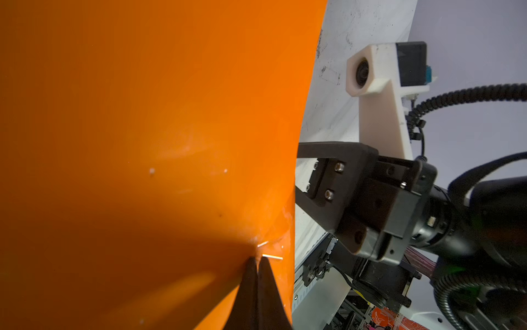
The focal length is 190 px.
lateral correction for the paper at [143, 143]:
left
